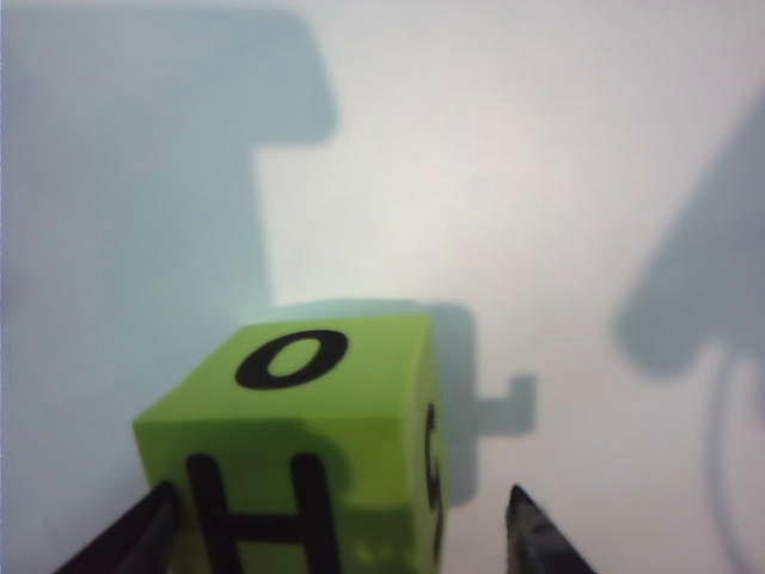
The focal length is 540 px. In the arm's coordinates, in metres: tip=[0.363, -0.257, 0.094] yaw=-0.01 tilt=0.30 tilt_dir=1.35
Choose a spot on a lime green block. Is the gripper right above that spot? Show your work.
Lime green block: pixel (299, 447)
Going straight down, the gripper lands at: (339, 500)
Offset right in the image ≈ -0.007 m
Offset up in the image ≈ 0.011 m
Image right, in the arm's axes = (cos(yaw), sin(yaw)) = (cos(-0.01), sin(-0.01)) = (1.000, -0.010)
Image up, in the arm's axes = (-sin(yaw), cos(yaw)) = (0.010, 1.000)
Move = offset right × image right + offset up × image up = -0.007 × (1.000, -0.010) + 0.011 × (0.010, 1.000) = (-0.007, 0.011) m
New position = tip + move = (0.363, -0.257) + (-0.007, 0.011) = (0.356, -0.246) m
Length of the move = √((-0.007)² + 0.011²) = 0.013 m
Lined up (within 0.02 m)? 0.013 < 0.02, so yes
